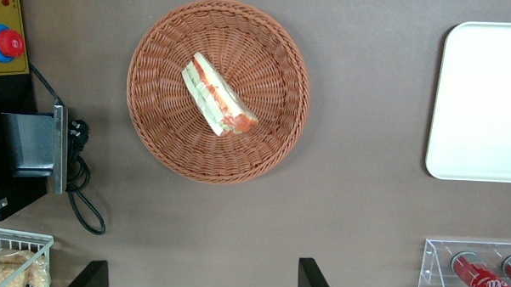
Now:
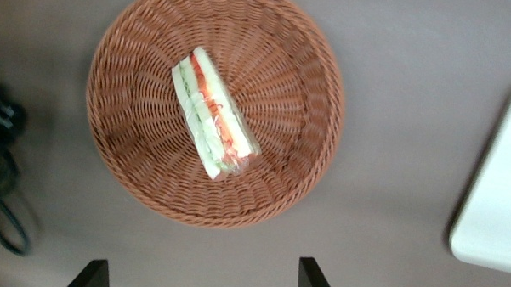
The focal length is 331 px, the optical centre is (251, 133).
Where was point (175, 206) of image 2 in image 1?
[203, 172]
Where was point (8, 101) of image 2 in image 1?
[75, 119]
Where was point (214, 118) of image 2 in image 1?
[213, 95]
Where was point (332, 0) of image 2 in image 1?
out of view
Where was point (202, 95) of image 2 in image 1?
[204, 83]
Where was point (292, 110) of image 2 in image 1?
[274, 85]
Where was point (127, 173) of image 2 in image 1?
[164, 153]
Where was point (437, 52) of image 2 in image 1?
[375, 18]
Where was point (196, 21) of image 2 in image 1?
[193, 35]
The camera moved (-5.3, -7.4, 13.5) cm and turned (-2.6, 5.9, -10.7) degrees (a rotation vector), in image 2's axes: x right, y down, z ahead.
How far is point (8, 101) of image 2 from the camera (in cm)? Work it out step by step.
Same point in image 1: (75, 119)
Lens distortion: small
Without the rotation = (75, 119) rotated by (2.6, -5.9, 10.7) degrees = (35, 65)
Parallax in y = 65 - 101 = -36 px
Pixels from centre = 65 - 133 = -68 px
Depth = (focal length * move down - pixels from centre * move ahead) / parallax = (331 * (-7.4) - (-68) * 13.5) / (-36) = (-2449.4 - (-918)) / (-36) = -1531.4 / (-36) = 42.5 cm
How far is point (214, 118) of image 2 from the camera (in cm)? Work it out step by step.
Same point in image 1: (213, 95)
Lens distortion: small
Without the rotation = (213, 95) rotated by (2.6, -5.9, 10.7) degrees = (187, 69)
Parallax in y = 69 - 118 = -49 px
Pixels from centre = 69 - 133 = -64 px
Depth = (focal length * move down - pixels from centre * move ahead) / parallax = (331 * (-7.4) - (-64) * 13.5) / (-49) = (-2449.4 - (-864)) / (-49) = -1585.4 / (-49) = 32.4 cm
